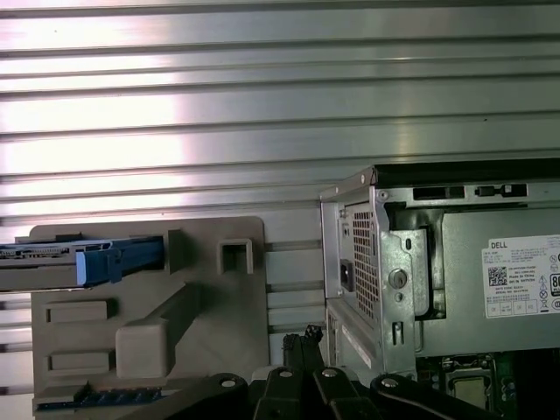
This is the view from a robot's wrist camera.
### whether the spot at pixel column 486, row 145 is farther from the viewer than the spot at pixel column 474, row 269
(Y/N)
Y

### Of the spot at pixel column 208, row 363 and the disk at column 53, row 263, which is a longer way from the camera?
The spot at pixel column 208, row 363

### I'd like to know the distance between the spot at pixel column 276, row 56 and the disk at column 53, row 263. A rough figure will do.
Roughly 27 centimeters

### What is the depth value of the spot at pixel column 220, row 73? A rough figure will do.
Roughly 34 centimeters

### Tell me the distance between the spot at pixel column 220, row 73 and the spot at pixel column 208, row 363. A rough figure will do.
Roughly 28 centimeters

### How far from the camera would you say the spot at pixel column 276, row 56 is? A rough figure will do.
Roughly 34 centimeters

